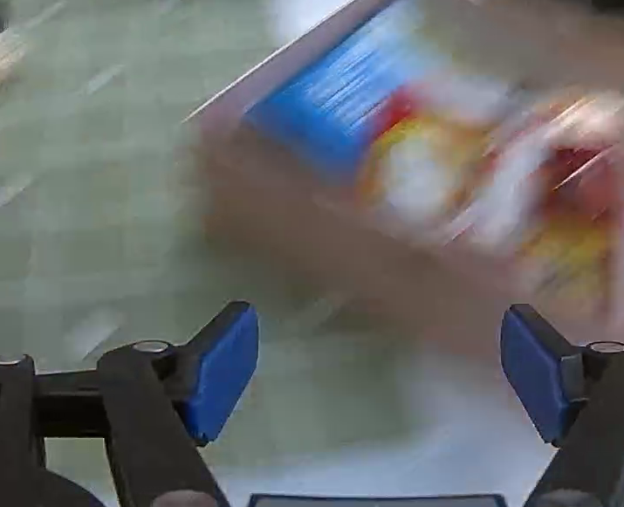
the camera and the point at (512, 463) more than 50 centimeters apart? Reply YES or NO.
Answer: NO.
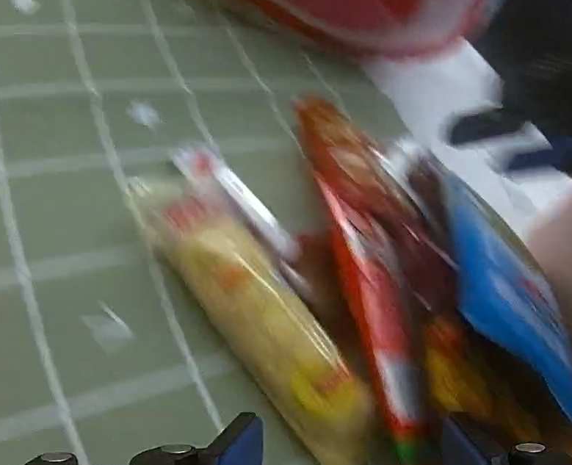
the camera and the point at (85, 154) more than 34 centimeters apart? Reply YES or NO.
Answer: NO.
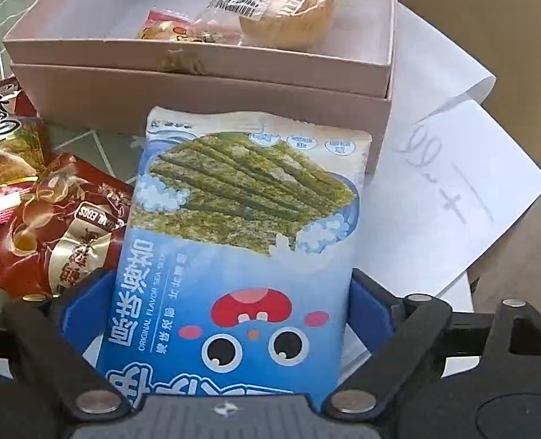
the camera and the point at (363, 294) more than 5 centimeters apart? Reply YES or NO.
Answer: YES.
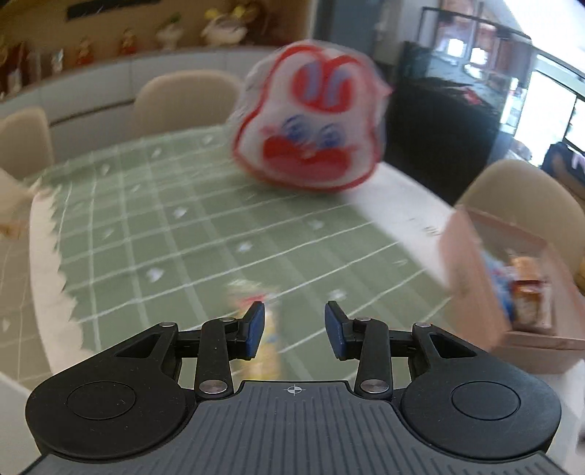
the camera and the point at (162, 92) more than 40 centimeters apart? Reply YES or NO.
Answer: YES.
